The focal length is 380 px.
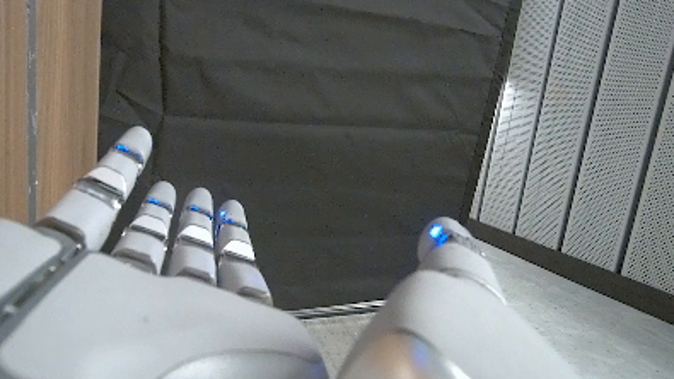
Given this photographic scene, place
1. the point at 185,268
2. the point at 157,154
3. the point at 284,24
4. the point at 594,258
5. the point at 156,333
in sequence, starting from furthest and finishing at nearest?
the point at 594,258, the point at 284,24, the point at 157,154, the point at 185,268, the point at 156,333

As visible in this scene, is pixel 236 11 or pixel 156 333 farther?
pixel 236 11

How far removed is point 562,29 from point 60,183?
1726mm

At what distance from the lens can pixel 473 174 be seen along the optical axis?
98.3 cm

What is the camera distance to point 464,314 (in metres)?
0.063

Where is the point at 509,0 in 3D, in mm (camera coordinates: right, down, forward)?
(356, -375, 895)

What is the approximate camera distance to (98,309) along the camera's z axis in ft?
0.186

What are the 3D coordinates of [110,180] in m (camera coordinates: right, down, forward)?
(-0.070, -0.003, 0.105)

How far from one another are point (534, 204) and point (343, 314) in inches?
41.43

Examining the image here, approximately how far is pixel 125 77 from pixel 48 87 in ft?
0.975

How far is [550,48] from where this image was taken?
1.606 metres

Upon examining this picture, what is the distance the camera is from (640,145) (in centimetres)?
135.4

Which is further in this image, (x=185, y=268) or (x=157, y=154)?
(x=157, y=154)

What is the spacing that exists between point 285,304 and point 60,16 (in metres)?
0.645

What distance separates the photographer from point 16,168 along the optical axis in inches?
8.42

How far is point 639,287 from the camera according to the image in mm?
1329

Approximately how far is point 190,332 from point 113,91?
586 mm

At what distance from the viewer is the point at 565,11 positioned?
1560mm

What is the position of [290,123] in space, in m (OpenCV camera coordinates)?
(-0.091, -0.114, 0.704)

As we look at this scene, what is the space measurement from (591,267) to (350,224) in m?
1.010

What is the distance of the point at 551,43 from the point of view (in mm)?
1603

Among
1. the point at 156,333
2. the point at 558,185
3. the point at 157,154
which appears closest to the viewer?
the point at 156,333

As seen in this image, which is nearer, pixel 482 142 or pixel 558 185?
pixel 482 142
